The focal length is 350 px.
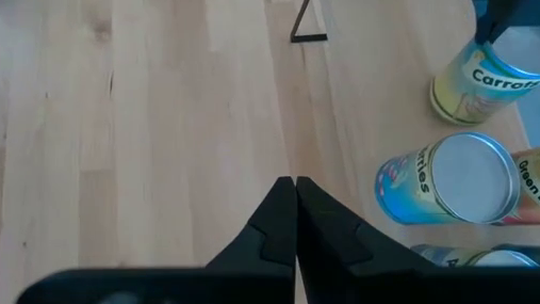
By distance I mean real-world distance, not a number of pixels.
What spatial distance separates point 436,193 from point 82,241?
1.344 feet

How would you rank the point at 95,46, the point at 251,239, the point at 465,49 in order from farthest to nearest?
1. the point at 95,46
2. the point at 465,49
3. the point at 251,239

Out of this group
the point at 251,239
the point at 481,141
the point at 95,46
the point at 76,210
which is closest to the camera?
the point at 251,239

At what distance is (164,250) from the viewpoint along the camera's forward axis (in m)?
0.445

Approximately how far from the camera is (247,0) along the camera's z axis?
54.2cm

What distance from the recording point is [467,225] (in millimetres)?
350

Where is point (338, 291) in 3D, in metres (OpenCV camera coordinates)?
(0.012, 0.026, 0.065)

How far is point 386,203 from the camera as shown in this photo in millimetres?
331

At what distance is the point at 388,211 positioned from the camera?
13.23 inches

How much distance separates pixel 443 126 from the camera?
1.215 feet

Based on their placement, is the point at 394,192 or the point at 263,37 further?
the point at 263,37

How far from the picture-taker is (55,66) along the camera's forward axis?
1.560 ft

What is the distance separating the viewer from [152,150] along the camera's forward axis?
47.0cm

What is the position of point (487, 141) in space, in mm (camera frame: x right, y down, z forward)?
(164, -8, 266)

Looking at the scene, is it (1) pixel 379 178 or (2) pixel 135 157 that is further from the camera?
(2) pixel 135 157

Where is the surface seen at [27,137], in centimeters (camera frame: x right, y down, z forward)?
(-33.0, -2.0, 45.0)

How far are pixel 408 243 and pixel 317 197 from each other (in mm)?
289

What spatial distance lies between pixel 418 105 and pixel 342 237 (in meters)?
0.344

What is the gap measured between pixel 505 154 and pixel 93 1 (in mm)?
561

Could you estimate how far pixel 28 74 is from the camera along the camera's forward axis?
468 mm

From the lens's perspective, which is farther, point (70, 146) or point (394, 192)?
point (70, 146)

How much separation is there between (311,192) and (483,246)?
0.334 meters

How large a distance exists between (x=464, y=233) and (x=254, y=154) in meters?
0.268
